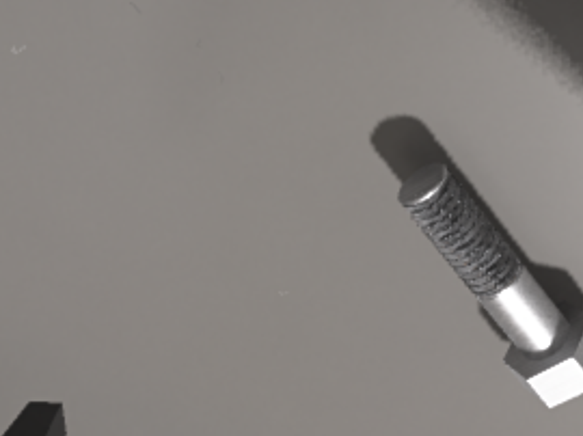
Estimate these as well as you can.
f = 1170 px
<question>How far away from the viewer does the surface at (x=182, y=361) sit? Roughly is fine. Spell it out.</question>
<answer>Seven inches</answer>
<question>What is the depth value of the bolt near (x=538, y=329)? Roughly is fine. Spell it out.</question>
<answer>Six inches</answer>
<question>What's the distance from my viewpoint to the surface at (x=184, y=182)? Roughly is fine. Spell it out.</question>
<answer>Six inches</answer>
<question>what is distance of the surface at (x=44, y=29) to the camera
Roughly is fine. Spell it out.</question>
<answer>Six inches</answer>
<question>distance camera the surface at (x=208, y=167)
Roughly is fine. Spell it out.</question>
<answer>Six inches</answer>
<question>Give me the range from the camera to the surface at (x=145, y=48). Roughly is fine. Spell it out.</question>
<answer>Six inches</answer>
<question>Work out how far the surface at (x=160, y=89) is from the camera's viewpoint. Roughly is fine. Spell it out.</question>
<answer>Six inches</answer>
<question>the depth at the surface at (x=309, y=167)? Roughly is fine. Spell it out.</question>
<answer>Six inches</answer>
